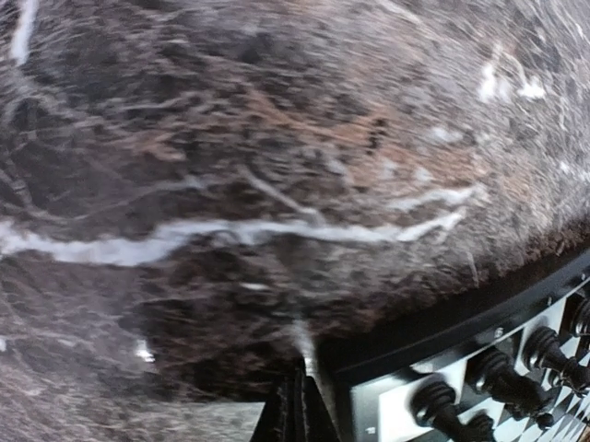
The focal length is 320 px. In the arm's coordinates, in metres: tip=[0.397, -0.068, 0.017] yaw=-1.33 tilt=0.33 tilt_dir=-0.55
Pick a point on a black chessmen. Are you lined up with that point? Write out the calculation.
Black chessmen: pixel (541, 354)
Spot straight below the gripper: (293, 385)
Error right in the image: about 0.092 m
Error up in the image: about 0.002 m
Image right, in the arm's axes = (cos(yaw), sin(yaw)) = (cos(-1.33), sin(-1.33)) = (0.238, -0.971)
Image up, in the arm's axes = (-sin(yaw), cos(yaw)) = (0.971, 0.238)
Move = error right * image right + error up * image up = 0.092 * (0.238, -0.971) + 0.002 * (0.971, 0.238) = (0.024, -0.089) m
Target = tip + move = (0.397, -0.068) + (0.024, -0.089) = (0.421, -0.157) m
Distance to move = sqrt(0.024^2 + (-0.089)^2) = 0.092 m
Lined up (within 0.02 m)? 0.092 >= 0.02, so no
